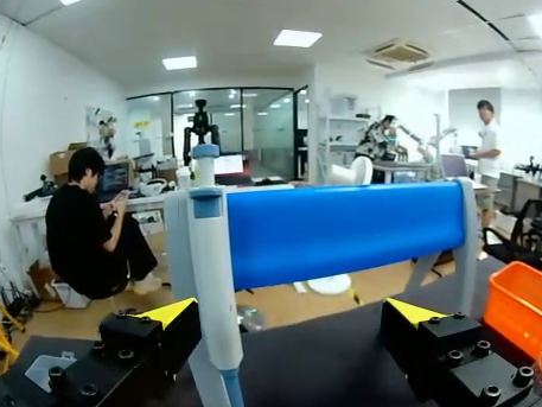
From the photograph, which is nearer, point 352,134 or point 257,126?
point 352,134

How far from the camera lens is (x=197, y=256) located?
144 millimetres

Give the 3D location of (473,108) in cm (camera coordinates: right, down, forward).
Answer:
(425.9, -208.9, 378.8)

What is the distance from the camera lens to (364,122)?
4524 millimetres

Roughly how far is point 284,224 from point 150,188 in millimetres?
1599

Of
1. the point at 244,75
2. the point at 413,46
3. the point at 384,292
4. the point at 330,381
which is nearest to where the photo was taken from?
the point at 330,381

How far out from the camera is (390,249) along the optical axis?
19.3cm

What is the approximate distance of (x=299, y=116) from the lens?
564.2cm

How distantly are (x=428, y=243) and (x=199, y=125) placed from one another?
2925 mm

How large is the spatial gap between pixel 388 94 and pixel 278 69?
2.377 m

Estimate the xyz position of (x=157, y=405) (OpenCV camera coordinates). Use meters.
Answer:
(-0.157, 0.262, 0.227)

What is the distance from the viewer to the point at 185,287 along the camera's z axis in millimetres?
159

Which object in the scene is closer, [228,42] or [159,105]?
[228,42]

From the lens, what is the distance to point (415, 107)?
466.5cm

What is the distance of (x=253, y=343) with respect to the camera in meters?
0.358

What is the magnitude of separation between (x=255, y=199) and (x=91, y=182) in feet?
4.717

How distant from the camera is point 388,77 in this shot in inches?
171.24
